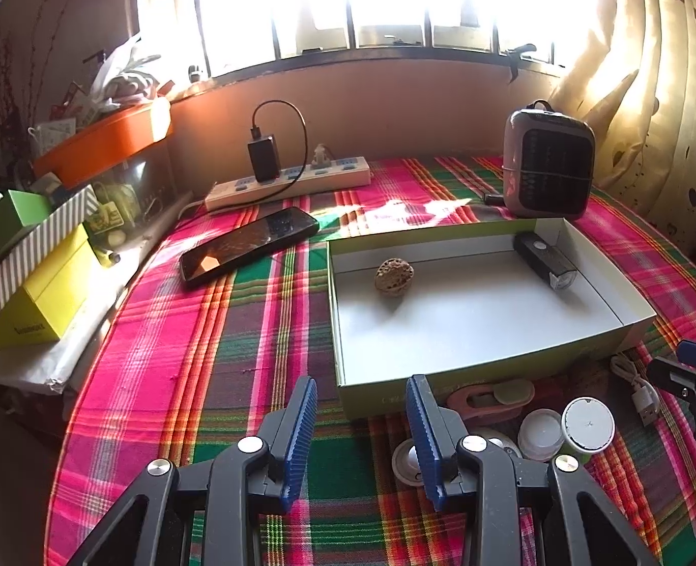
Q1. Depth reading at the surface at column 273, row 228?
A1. 13.6 inches

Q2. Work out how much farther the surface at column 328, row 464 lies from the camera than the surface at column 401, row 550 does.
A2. 1.7 inches

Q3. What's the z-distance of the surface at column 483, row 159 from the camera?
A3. 20.7 inches

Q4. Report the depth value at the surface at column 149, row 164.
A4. 17.9 inches

